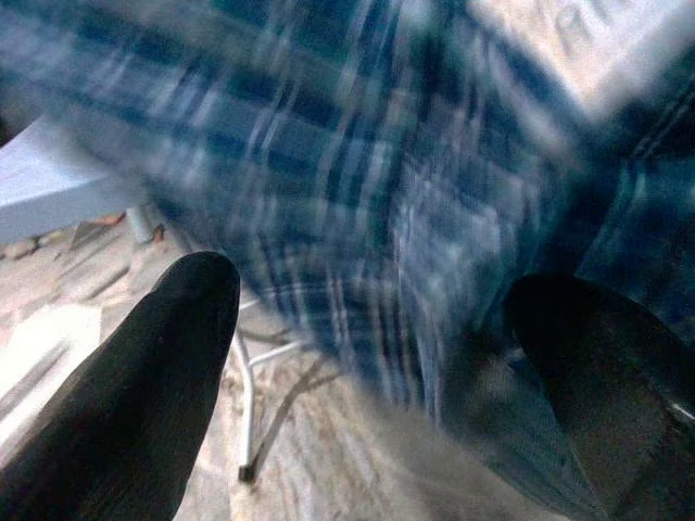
> The point at (595,445) nearer to the lens than the point at (206,474)?
Yes.
> The point at (636,239) nearer to the lens than the point at (302,464)?
Yes.
> The point at (441,495) nearer to the lens than the point at (239,409)?
Yes.
